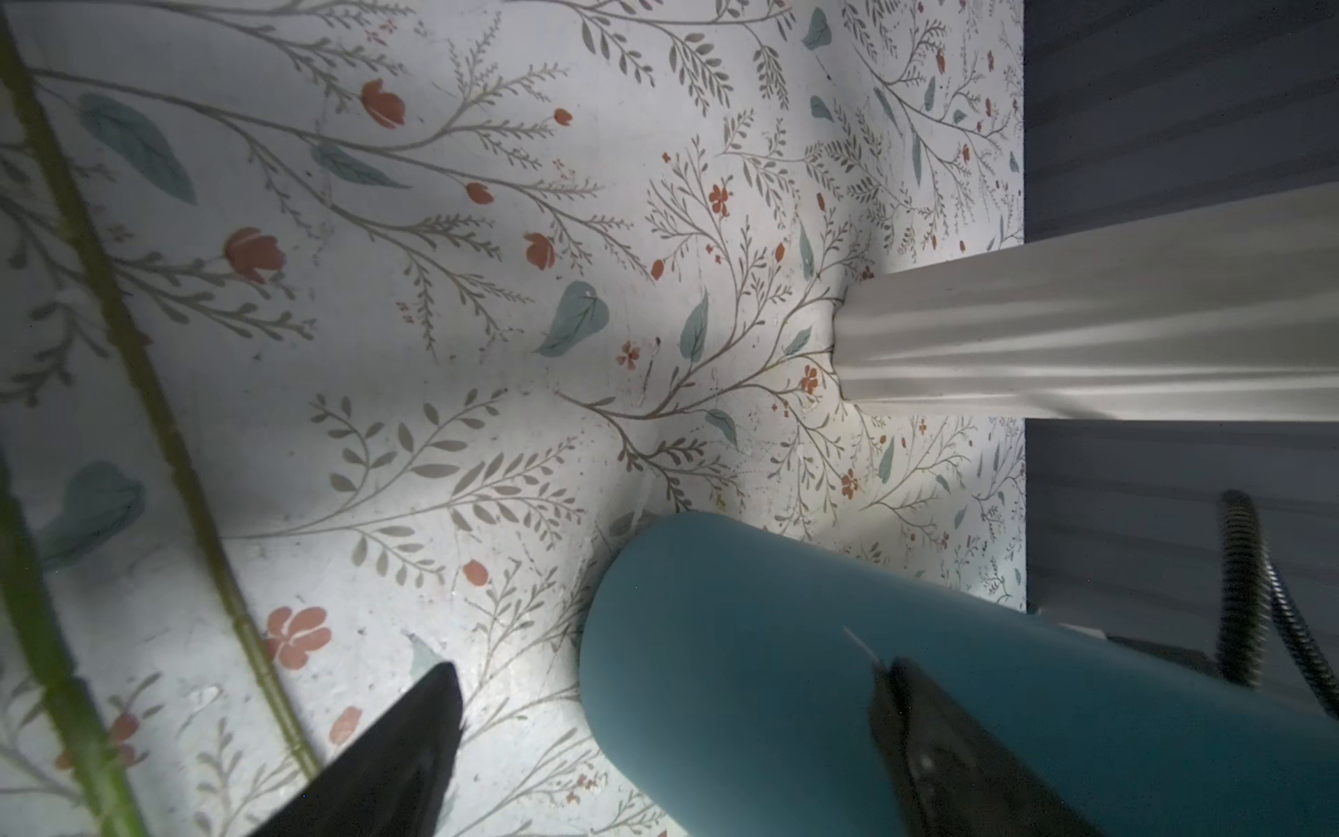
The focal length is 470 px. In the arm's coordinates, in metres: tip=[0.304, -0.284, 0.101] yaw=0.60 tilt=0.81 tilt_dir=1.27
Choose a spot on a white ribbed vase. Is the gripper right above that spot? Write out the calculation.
White ribbed vase: at (1086, 340)
Going straight down, the gripper lands at: (503, 580)
Error right in the image ≈ 0.195 m
Error up in the image ≈ 0.081 m
Image right, in the arm's axes = (cos(yaw), sin(yaw)) = (cos(0.60), sin(0.60)) = (0.825, 0.565)
Image up, in the arm's axes = (-sin(yaw), cos(yaw)) = (-0.565, 0.825)
Move = error right × image right + error up × image up = 0.195 × (0.825, 0.565) + 0.081 × (-0.565, 0.825) = (0.115, 0.177) m
New position = tip + move = (0.304, -0.284) + (0.115, 0.177) = (0.419, -0.107) m
Distance to move = √(0.115² + 0.177²) = 0.211 m
Lined up (within 0.02 m)? 0.211 ≥ 0.02, so no
